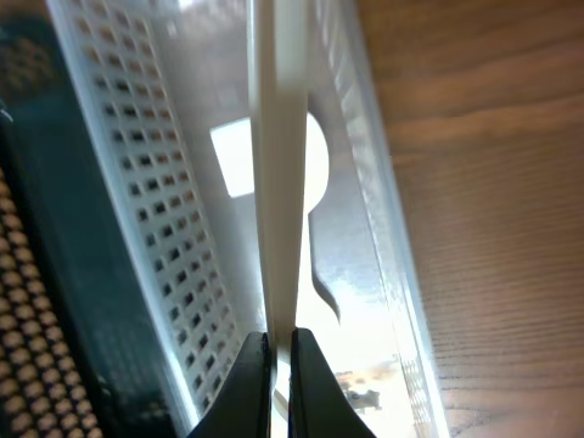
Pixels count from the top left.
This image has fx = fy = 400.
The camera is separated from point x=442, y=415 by 11.0 in.
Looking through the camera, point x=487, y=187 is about 9.7 in away.
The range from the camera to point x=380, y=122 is 9.6 in.
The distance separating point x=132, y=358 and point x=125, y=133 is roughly 7.1 in.
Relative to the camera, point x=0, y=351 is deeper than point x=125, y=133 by 1.3 in.
